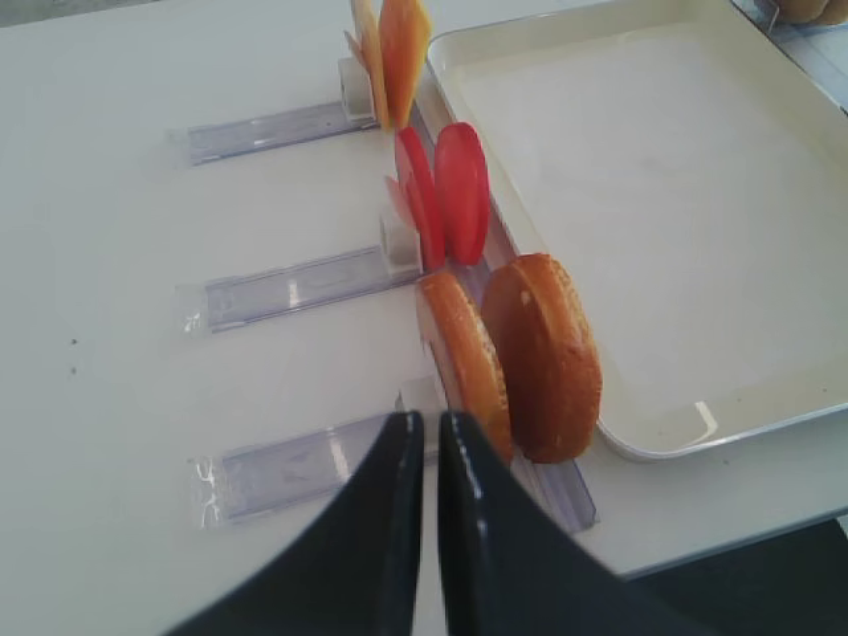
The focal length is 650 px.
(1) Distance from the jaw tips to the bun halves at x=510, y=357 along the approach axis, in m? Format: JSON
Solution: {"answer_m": 0.166}
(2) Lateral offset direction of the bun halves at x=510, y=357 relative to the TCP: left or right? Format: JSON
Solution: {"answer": "right"}
